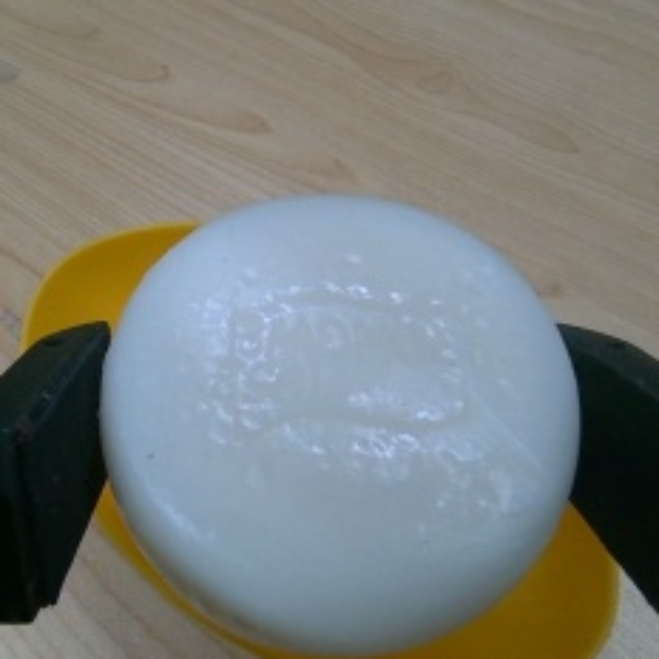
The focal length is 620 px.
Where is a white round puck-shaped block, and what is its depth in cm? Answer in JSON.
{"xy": [339, 418], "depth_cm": 7.6}
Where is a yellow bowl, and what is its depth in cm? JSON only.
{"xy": [538, 637], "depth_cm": 10.4}
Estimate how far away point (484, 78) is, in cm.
23.6
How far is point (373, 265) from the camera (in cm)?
8.4
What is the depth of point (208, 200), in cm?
21.3
